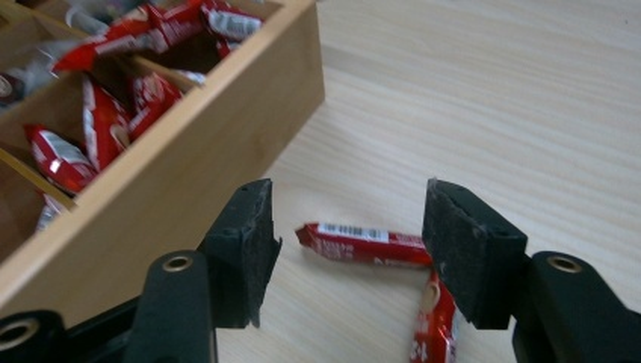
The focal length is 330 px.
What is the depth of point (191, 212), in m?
0.16
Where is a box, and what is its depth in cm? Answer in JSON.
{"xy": [142, 215], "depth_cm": 13.5}
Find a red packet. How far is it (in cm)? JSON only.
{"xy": [105, 117], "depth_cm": 14.5}
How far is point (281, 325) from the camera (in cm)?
16.1
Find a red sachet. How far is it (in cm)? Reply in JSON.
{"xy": [340, 242], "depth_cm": 15.7}
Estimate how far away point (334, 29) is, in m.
0.28
